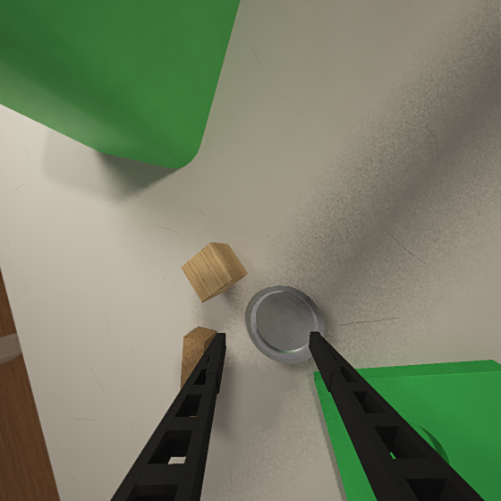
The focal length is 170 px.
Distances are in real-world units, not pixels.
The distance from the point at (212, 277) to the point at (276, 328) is 6.7 cm.
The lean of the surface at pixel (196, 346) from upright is 90°.
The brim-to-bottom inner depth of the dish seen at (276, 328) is 0.7 cm.
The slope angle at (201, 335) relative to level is 90°.
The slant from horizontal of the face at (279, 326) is 0°.
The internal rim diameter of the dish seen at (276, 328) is 5.1 cm.
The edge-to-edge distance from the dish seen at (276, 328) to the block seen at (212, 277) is 1.8 cm.
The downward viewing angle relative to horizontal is 72°.
